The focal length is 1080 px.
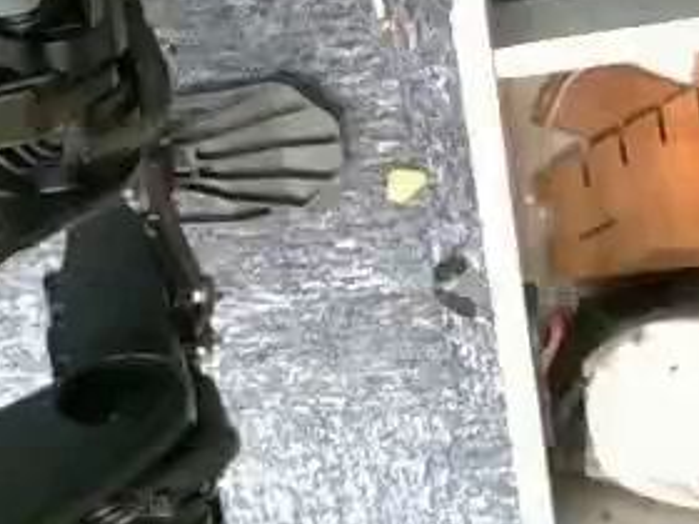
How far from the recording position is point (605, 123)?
2.624 ft

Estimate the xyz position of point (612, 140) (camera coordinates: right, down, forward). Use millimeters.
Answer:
(184, -87, 803)

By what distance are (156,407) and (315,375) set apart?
56.5cm

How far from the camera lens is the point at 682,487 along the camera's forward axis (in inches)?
31.94

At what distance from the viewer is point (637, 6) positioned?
2.267 feet

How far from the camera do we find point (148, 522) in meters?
0.398

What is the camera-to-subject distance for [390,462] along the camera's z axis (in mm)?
1025

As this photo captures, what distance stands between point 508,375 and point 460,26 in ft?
0.814

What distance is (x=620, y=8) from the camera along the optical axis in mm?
696

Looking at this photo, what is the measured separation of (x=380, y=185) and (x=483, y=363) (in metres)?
0.188

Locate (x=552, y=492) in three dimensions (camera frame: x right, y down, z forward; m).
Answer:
(0.148, 0.173, 0.845)

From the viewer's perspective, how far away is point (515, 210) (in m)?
0.726

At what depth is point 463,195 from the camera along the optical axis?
0.877m

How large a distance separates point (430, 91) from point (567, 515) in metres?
0.334

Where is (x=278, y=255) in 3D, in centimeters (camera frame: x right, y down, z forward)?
(-6.3, -0.6, 92.5)

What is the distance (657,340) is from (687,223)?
90 millimetres

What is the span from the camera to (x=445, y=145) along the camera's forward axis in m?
0.858

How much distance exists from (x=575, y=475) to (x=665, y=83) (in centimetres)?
29.8
